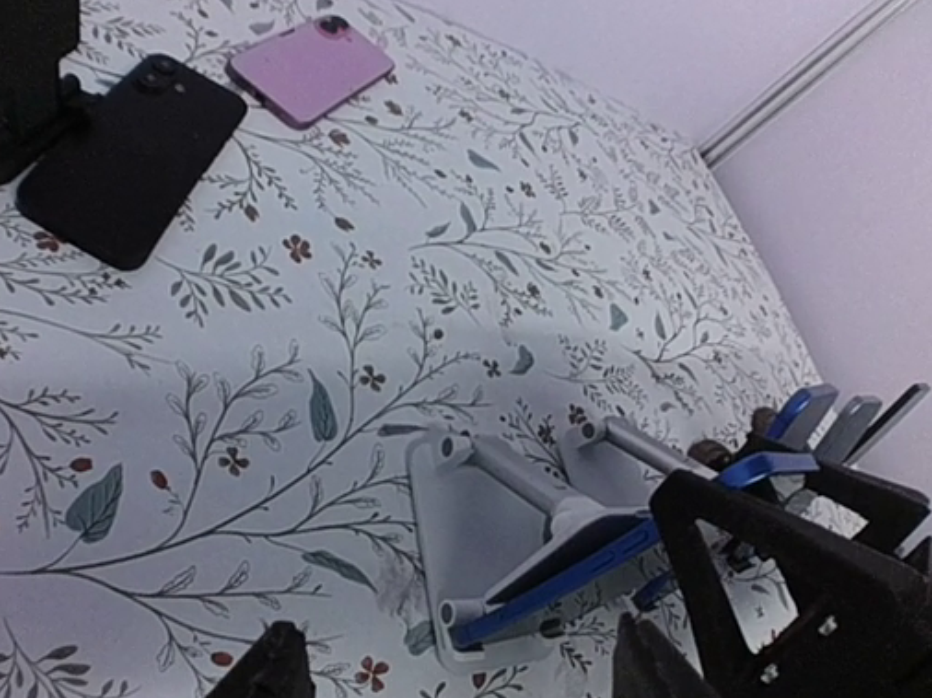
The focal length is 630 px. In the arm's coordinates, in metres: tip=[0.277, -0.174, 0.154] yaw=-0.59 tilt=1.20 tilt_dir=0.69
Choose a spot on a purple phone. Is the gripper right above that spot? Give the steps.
Purple phone: pixel (315, 65)
Spot straight below the gripper: (212, 686)
Error right in the image ≈ -0.025 m (measured parallel to the ground, though from here the point appears right of the landing spot)
Error up in the image ≈ 0.375 m
Image right, in the arm's axes = (cos(yaw), sin(yaw)) = (cos(-0.59), sin(-0.59)) = (0.831, -0.556)
Image up, in the arm's axes = (-sin(yaw), cos(yaw)) = (0.556, 0.831)
Move = error right × image right + error up × image up = -0.025 × (0.831, -0.556) + 0.375 × (0.556, 0.831) = (0.188, 0.326) m
Goal = tip + move = (0.277, -0.174) + (0.188, 0.326) = (0.465, 0.152) m
Length of the move = √(0.188² + 0.326²) = 0.376 m
Lined up (within 0.02 m)? 0.376 ≥ 0.02, so no
